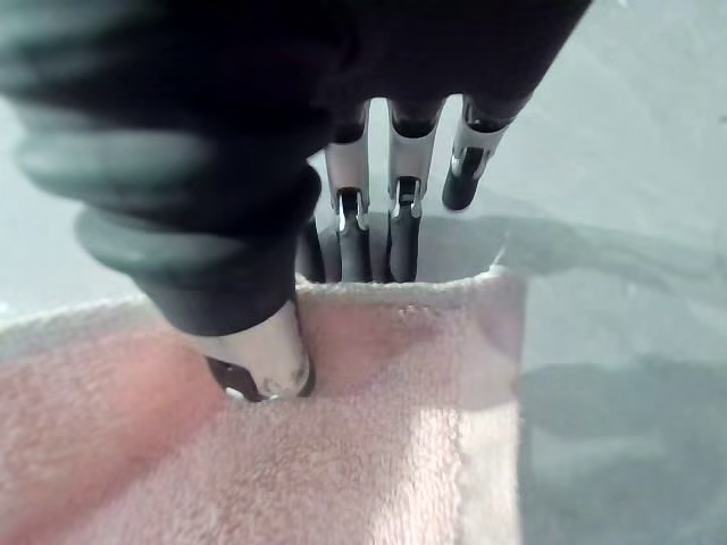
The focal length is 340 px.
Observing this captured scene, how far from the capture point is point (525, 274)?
6.23 inches

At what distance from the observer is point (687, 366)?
0.182 meters

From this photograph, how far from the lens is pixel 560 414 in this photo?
0.152 m

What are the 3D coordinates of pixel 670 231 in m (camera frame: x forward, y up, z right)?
(0.195, 0.031, 0.182)

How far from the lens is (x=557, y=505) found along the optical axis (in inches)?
5.66

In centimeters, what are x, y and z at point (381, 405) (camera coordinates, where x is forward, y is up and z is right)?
(11.9, -4.2, 0.9)

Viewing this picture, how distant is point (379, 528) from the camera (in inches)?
4.35

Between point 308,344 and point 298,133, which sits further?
point 308,344

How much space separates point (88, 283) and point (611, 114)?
0.876 feet

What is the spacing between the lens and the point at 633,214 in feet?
0.616

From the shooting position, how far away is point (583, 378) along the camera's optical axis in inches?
6.28

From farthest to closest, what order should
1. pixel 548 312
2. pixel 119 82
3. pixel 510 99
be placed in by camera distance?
pixel 548 312 > pixel 510 99 > pixel 119 82

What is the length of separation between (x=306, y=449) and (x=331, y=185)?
0.312 feet

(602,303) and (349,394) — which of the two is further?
(602,303)

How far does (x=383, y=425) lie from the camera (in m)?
0.118

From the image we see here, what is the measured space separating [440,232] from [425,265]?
0.018 metres

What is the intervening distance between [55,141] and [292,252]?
3.7cm

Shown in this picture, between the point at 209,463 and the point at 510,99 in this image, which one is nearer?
the point at 510,99

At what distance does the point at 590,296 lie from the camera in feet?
0.555

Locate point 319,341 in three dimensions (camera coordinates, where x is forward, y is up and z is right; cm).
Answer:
(12.0, -2.0, -1.2)

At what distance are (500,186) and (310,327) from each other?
11.3 cm

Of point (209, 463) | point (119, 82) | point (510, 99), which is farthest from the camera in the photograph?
point (209, 463)
